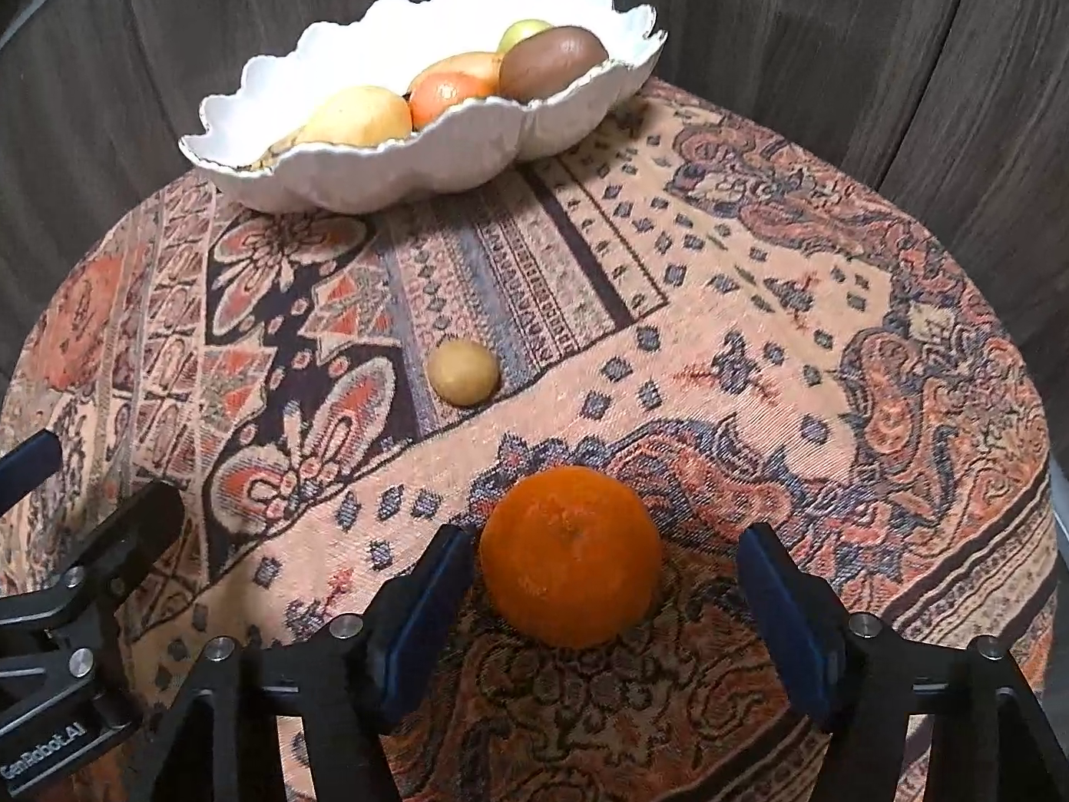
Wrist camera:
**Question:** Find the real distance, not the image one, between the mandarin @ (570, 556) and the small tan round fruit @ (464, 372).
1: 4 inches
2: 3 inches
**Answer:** 2: 3 inches

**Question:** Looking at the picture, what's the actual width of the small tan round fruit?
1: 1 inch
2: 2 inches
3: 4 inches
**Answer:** 1: 1 inch

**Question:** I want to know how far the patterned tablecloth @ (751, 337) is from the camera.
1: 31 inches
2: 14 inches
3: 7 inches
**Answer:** 3: 7 inches

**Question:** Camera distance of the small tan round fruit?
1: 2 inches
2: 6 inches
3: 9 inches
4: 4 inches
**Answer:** 2: 6 inches

